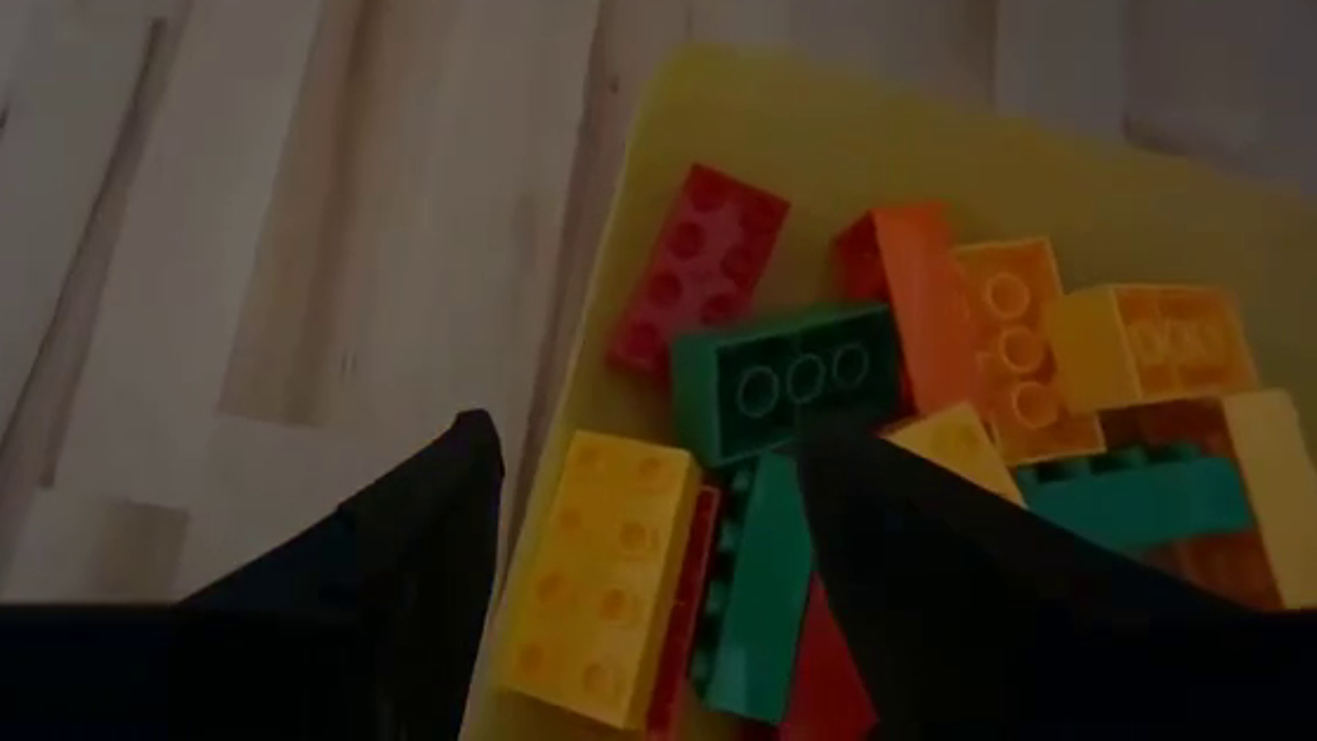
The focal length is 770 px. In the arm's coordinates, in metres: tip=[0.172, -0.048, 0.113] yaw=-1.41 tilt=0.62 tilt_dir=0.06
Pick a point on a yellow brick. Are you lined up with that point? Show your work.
Yellow brick: pixel (607, 562)
Where the gripper would land, going straight down: (606, 487)
Offset right in the picture ≈ 0.000 m
Offset up in the picture ≈ -0.017 m
Picture right, in the arm's axes = (cos(yaw), sin(yaw)) = (cos(-1.41), sin(-1.41)) = (0.160, -0.987)
Picture up, in the arm's axes = (-sin(yaw), cos(yaw)) = (0.987, 0.160)
Move = offset right × picture right + offset up × picture up = 0.000 × (0.160, -0.987) + (-0.017) × (0.987, 0.160) = (-0.017, -0.003) m
Target = tip + move = (0.172, -0.048) + (-0.017, -0.003) = (0.155, -0.051) m
Distance to move = √((-0.017)² + (-0.003)²) = 0.017 m
Lined up (within 0.02 m)? 0.017 < 0.02, so yes
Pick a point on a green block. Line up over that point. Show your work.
Green block: pixel (801, 364)
Where the gripper would land, going straight down: (606, 487)
Offset right in the picture ≈ 0.053 m
Offset up in the picture ≈ 0.033 m
Picture right, in the arm's axes = (cos(yaw), sin(yaw)) = (cos(-1.41), sin(-1.41)) = (0.160, -0.987)
Picture up, in the arm's axes = (-sin(yaw), cos(yaw)) = (0.987, 0.160)
Move = offset right × picture right + offset up × picture up = 0.053 × (0.160, -0.987) + 0.033 × (0.987, 0.160) = (0.041, -0.047) m
Target = tip + move = (0.172, -0.048) + (0.041, -0.047) = (0.213, -0.095) m
Distance to move = √(0.041² + (-0.047)²) = 0.062 m
Lined up already (within 0.02 m)? 0.062 ≥ 0.02, so no
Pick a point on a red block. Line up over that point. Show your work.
Red block: pixel (721, 230)
Where the gripper would land, going straight down: (606, 487)
Offset right in the picture ≈ 0.034 m
Offset up in the picture ≈ 0.073 m
Picture right, in the arm's axes = (cos(yaw), sin(yaw)) = (cos(-1.41), sin(-1.41)) = (0.160, -0.987)
Picture up, in the arm's axes = (-sin(yaw), cos(yaw)) = (0.987, 0.160)
Move = offset right × picture right + offset up × picture up = 0.034 × (0.160, -0.987) + 0.073 × (0.987, 0.160) = (0.077, -0.022) m
Target = tip + move = (0.172, -0.048) + (0.077, -0.022) = (0.249, -0.070) m
Distance to move = √(0.077² + (-0.022)²) = 0.080 m
Lined up already (within 0.02 m)? 0.080 ≥ 0.02, so no
